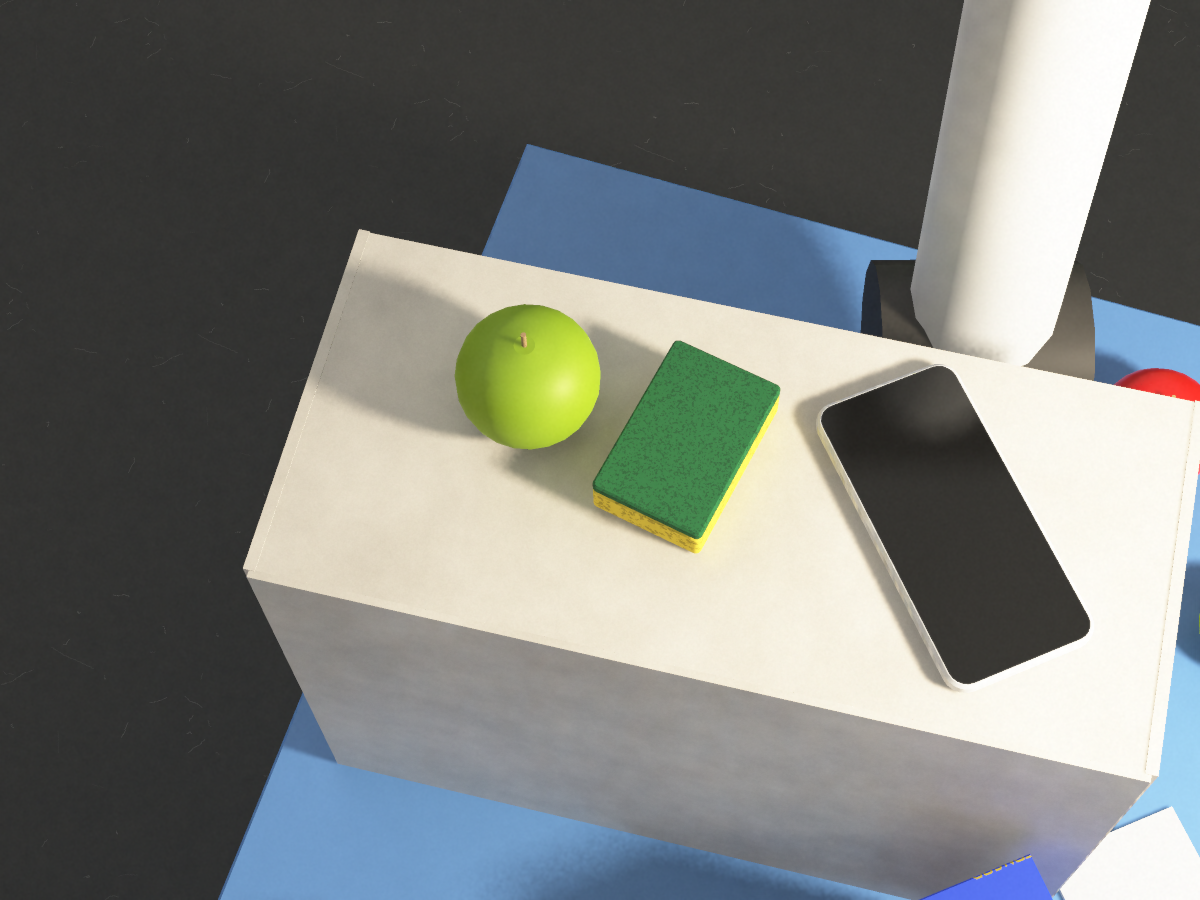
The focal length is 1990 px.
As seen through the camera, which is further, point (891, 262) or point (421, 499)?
point (891, 262)

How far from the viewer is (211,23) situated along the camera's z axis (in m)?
2.351

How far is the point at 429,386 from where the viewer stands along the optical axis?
0.979 m

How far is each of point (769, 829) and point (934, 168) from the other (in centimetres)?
37.9

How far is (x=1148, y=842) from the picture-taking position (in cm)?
119.2

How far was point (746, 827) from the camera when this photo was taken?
3.696 feet

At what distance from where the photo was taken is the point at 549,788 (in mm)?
1155

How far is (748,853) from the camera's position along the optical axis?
1179 millimetres

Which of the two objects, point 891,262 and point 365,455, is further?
point 891,262

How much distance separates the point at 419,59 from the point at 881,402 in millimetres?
1470

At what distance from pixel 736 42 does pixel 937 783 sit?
1502 mm

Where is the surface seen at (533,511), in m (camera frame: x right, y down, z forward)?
(-0.032, 0.029, 0.950)

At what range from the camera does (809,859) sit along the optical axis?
1.157 m

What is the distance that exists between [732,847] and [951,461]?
1.096ft

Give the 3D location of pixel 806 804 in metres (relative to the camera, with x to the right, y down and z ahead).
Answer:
(0.109, 0.188, 1.055)

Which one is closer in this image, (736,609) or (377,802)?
(736,609)

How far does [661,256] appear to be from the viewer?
4.504 ft

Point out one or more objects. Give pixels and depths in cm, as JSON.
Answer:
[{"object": "sponge", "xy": [686, 446], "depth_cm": 93.6}]
